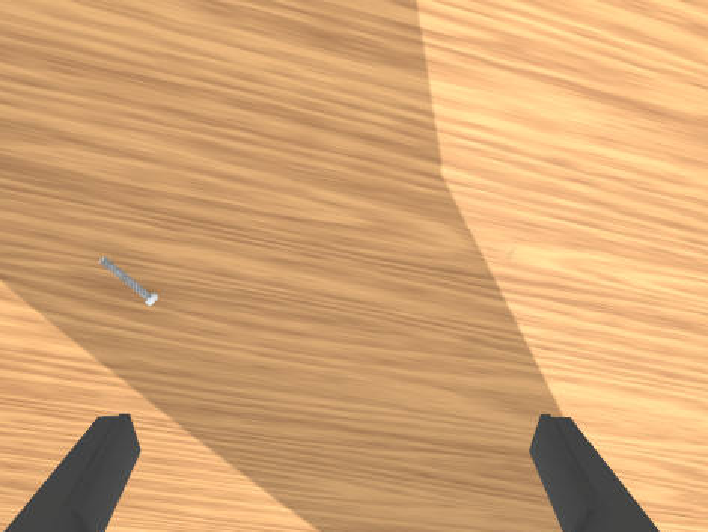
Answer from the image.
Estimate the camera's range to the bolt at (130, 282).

16.1 cm

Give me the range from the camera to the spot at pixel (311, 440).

21.2 cm

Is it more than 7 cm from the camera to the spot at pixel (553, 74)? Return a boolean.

true

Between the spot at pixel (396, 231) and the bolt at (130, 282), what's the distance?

9.5 cm

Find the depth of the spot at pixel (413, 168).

14.4 cm

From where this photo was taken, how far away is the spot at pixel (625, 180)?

14.8 cm

